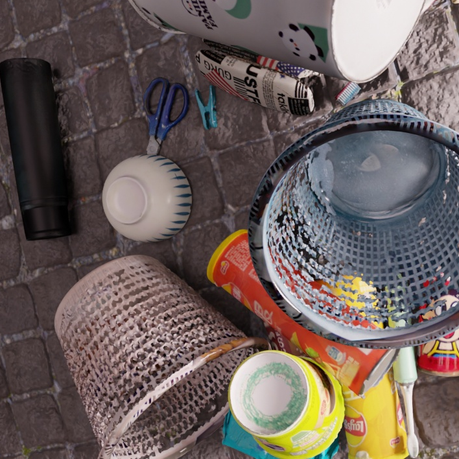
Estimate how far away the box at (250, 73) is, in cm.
72.0
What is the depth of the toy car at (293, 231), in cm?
71.8
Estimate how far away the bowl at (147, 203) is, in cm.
76.3
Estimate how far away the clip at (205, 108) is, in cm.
76.4
